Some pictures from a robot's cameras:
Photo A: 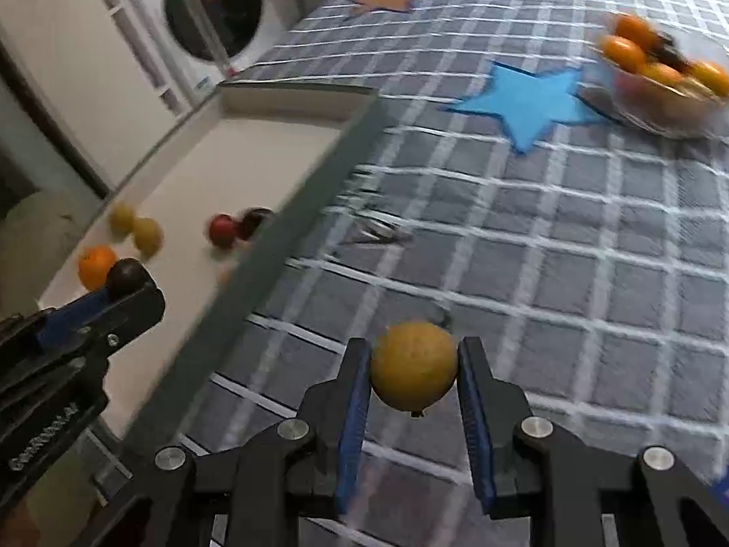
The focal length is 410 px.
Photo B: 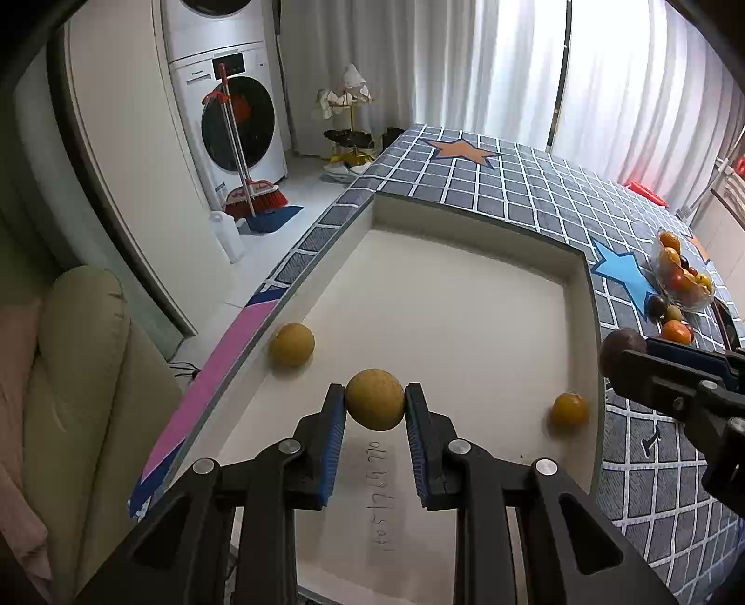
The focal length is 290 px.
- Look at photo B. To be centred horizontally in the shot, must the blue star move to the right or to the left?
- Left.
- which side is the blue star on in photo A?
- Right.
